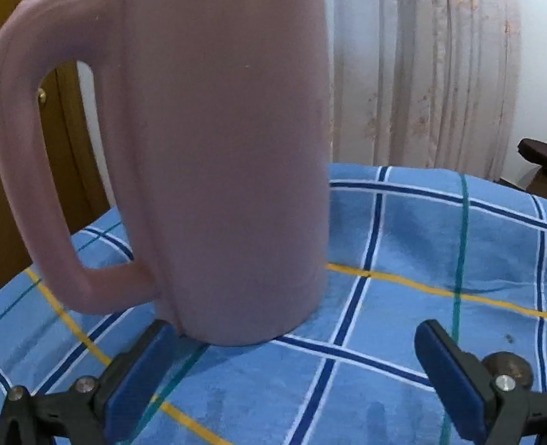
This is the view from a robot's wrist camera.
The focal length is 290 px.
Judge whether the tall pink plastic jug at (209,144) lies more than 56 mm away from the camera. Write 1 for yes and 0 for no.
1
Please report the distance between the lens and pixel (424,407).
approx. 117 mm
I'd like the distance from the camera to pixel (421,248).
approx. 209 mm
